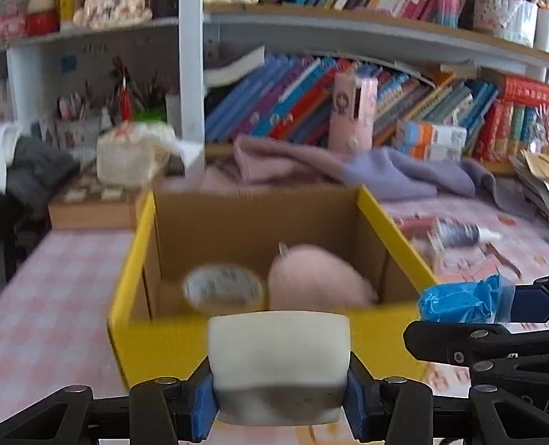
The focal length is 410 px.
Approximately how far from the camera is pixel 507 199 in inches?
28.41

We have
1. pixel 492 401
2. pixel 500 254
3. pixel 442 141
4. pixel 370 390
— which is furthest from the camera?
pixel 442 141

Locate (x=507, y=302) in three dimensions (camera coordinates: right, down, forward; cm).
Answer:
(10.9, 3.5, 16.8)

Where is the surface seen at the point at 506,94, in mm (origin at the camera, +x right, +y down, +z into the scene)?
(533, -311, 816)

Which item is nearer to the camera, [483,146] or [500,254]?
[500,254]

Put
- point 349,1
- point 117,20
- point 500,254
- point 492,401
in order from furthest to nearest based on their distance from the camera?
point 349,1 → point 117,20 → point 500,254 → point 492,401

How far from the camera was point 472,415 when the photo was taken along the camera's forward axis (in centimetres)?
7.8

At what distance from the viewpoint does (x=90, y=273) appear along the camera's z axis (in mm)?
487

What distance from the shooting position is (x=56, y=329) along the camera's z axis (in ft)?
1.28

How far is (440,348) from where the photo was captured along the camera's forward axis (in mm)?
156

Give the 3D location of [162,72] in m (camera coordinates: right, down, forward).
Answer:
(-0.268, -0.363, 0.916)

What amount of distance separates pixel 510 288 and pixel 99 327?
38.4 cm

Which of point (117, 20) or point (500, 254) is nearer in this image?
point (500, 254)

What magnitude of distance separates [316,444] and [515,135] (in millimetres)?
916

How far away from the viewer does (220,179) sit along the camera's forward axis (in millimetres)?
668

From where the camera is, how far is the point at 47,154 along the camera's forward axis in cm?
70.3

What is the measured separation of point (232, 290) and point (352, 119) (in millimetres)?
454

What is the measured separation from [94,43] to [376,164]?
76.3cm

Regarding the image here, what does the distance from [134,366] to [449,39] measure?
845 mm

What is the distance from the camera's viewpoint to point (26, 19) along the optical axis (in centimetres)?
66.9

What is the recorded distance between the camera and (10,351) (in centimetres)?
35.4

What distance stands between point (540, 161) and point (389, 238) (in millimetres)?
566

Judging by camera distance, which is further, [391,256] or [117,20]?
[117,20]
